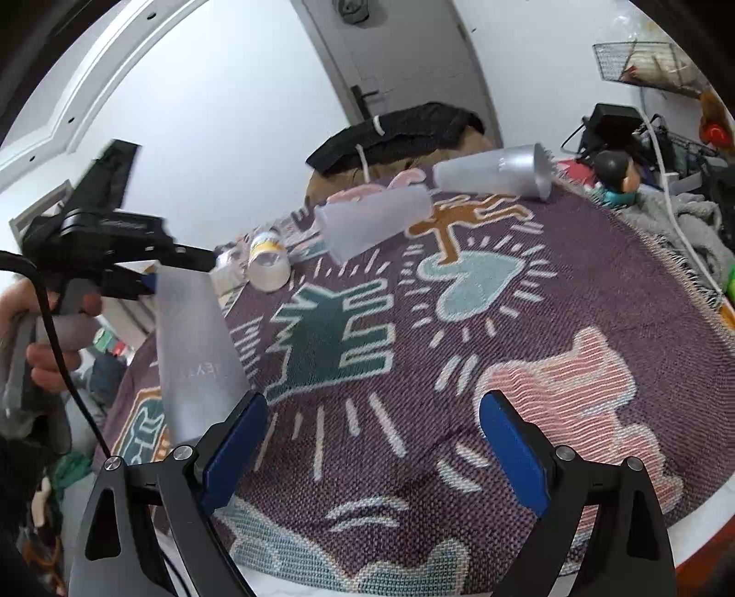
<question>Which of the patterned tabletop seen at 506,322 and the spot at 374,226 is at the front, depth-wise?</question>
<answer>the patterned tabletop seen at 506,322</answer>
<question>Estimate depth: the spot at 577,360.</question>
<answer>15.4cm</answer>
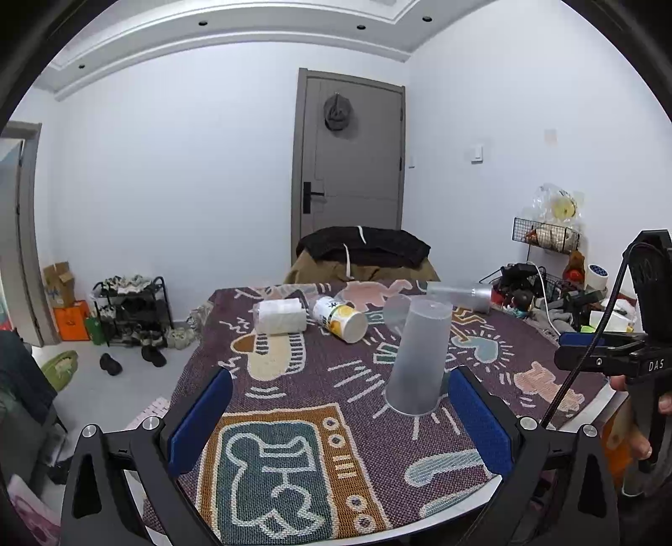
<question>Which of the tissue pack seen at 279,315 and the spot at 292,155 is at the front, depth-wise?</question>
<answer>the tissue pack seen at 279,315</answer>
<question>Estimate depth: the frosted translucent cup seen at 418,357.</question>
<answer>29.7cm</answer>
